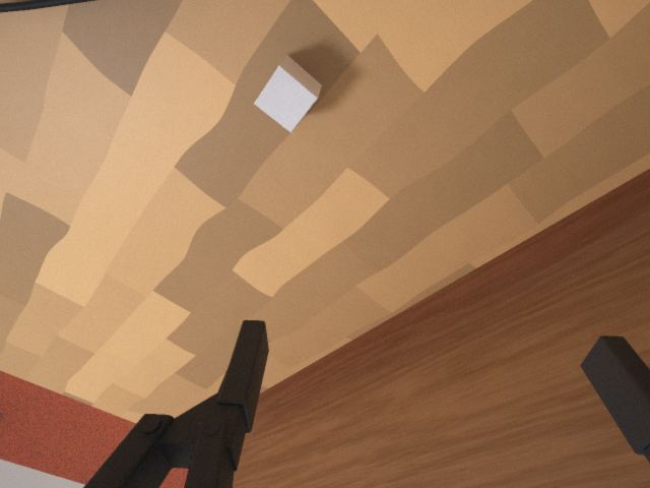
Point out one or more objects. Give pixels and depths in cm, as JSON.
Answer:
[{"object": "block", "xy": [288, 94], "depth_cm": 24.1}]

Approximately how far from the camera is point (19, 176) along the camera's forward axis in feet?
1.11

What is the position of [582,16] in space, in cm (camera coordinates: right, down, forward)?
(16.6, -14.7, 22.8)

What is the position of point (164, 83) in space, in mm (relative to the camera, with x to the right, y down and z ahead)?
(-125, -124, 274)

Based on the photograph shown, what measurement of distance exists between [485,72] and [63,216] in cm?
41.2

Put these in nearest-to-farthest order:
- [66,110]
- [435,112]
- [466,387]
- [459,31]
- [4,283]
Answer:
[459,31] < [435,112] < [66,110] < [466,387] < [4,283]

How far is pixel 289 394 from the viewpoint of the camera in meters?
0.60

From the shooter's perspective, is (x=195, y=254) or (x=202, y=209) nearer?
(x=202, y=209)

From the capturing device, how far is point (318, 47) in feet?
0.82

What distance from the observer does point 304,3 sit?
0.770 ft

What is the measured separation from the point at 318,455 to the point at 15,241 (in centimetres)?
44.4

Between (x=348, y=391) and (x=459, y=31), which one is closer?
(x=459, y=31)

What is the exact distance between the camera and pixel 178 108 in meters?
0.28

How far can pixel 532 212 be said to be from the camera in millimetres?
321

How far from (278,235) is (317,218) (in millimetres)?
46

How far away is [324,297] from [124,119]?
0.863 ft

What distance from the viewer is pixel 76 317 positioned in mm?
473

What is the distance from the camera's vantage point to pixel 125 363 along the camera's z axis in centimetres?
53.7
